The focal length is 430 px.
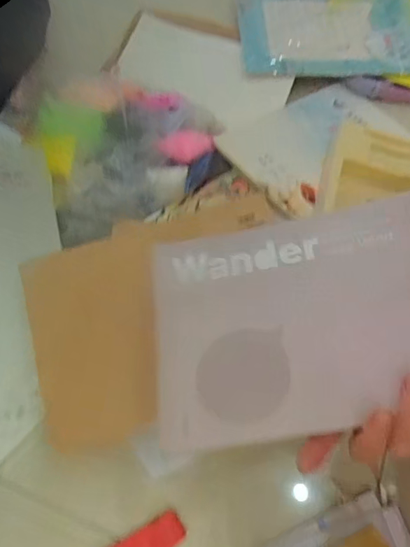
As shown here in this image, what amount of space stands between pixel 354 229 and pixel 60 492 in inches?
14.78

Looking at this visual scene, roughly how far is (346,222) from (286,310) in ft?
0.321

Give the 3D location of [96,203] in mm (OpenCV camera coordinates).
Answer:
(-119, -77, 466)

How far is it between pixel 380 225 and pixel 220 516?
30.8cm

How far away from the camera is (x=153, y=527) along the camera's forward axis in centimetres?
40.0

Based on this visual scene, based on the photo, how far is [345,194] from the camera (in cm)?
50.1

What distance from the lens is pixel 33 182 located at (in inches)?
17.90

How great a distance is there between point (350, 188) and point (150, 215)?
0.237 meters

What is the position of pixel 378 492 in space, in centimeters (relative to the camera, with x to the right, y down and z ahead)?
(16.5, 20.8, 40.4)

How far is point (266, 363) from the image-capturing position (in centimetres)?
34.2

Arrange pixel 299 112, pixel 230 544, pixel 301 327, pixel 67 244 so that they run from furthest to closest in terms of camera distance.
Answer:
pixel 299 112, pixel 67 244, pixel 230 544, pixel 301 327

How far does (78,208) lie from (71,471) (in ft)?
0.886

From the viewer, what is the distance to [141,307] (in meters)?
0.490

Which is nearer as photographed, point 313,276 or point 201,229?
point 313,276

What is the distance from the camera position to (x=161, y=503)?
0.412 m

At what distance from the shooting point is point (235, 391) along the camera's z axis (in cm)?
33.9

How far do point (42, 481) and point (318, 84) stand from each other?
59.8cm

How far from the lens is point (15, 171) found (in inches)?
18.29

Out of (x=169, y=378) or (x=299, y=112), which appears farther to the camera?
(x=299, y=112)

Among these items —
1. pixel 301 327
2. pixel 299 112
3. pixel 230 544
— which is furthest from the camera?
pixel 299 112

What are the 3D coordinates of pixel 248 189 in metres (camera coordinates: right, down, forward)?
(0.051, -0.098, 0.502)

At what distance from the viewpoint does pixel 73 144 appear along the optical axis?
0.459 m
